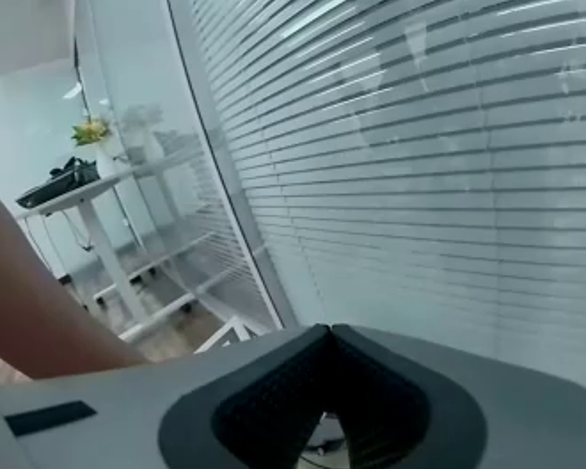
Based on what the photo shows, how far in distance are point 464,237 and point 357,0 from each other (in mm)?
339

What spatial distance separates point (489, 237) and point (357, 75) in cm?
27.4

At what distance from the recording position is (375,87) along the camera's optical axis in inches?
11.57

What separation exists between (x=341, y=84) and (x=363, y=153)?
10.3cm

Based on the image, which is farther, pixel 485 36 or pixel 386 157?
pixel 386 157

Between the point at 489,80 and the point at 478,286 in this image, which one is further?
the point at 478,286

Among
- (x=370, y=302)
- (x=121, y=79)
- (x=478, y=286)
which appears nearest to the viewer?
(x=478, y=286)

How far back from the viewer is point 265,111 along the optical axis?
453mm

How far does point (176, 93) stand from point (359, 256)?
608 mm

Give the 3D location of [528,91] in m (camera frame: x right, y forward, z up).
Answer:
(0.231, 0.177, 0.135)

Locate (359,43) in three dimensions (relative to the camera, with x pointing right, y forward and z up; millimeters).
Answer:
(77, 275, 238)

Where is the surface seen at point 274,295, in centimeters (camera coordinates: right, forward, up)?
(-5.1, 73.8, -16.5)

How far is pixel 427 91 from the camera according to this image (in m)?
0.25

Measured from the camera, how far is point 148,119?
0.88 m

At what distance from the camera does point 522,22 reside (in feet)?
0.48

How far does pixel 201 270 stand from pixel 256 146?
0.80m

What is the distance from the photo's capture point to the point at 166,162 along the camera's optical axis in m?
0.91

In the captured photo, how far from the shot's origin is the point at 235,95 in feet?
1.61

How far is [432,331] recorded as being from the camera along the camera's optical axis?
44.1 cm

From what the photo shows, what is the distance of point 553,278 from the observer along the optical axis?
0.25 metres

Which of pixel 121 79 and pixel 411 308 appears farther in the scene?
pixel 121 79

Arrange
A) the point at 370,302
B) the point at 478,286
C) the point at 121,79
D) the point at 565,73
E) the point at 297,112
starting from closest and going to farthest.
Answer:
the point at 565,73 → the point at 478,286 → the point at 297,112 → the point at 370,302 → the point at 121,79

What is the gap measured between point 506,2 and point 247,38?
0.40m
